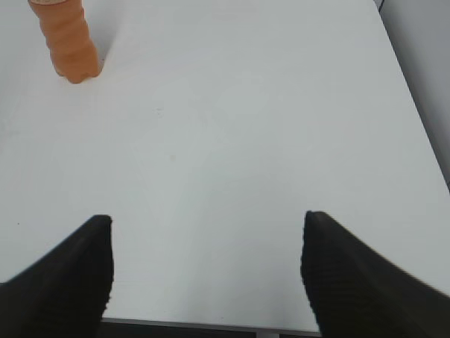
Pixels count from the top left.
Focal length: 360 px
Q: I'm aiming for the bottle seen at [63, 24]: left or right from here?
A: Easy: left.
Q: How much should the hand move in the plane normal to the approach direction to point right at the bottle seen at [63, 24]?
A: Move 6.4in to the left and 1.8in up.
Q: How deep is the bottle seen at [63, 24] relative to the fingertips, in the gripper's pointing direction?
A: The bottle seen at [63, 24]: 14.4in.
